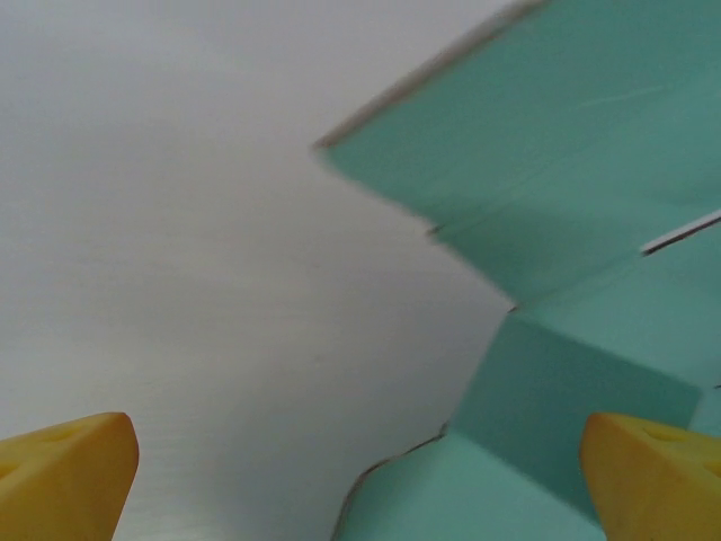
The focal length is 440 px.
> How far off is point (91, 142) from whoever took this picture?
144 mm
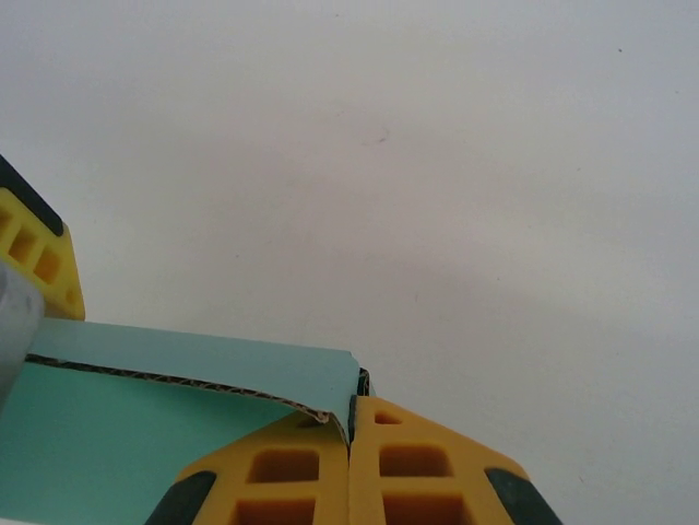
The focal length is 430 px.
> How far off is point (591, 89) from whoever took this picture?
278 mm
